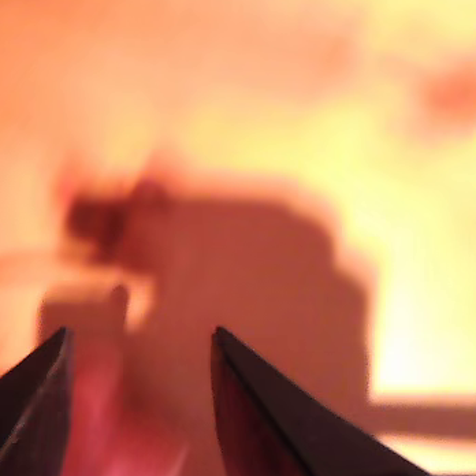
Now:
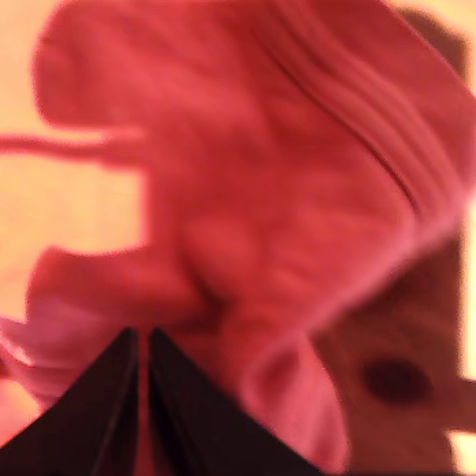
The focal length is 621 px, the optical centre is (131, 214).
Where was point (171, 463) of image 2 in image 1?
on the gripper
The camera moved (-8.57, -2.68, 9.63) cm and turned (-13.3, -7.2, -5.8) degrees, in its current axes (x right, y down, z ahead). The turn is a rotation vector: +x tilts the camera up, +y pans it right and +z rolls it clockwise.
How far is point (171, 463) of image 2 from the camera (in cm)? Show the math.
Same point in image 1: it moves with the camera, so can't triangulate
Depth by eye ≈ 9.8 cm
